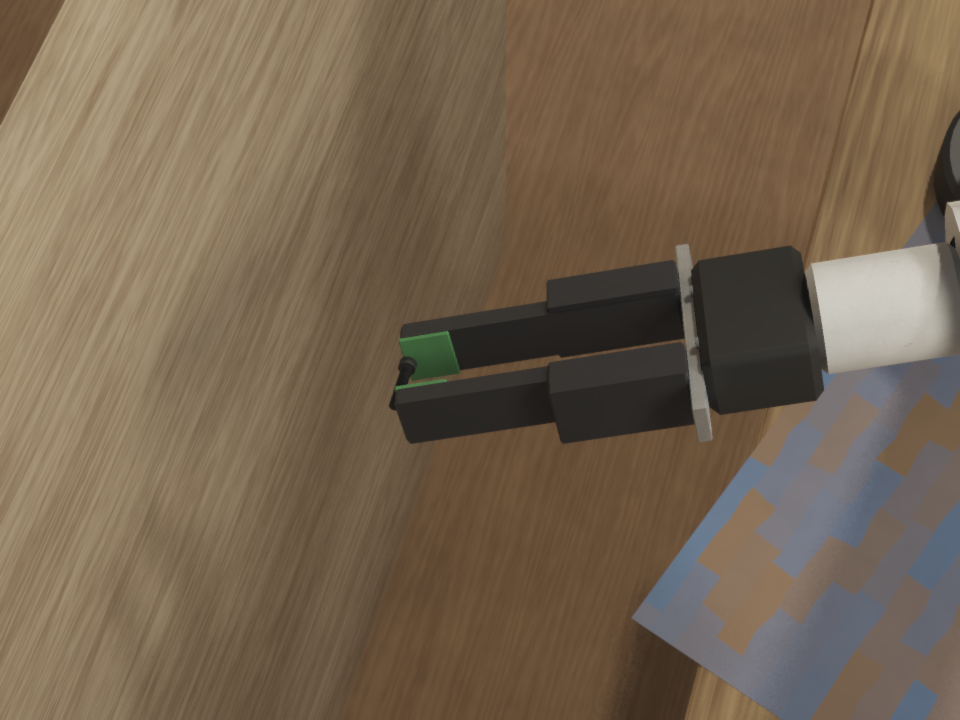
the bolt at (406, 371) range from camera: 81 cm
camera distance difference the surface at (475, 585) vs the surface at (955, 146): 57 cm
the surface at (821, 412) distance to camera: 113 cm
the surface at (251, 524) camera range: 119 cm
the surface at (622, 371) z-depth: 76 cm
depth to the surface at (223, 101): 91 cm
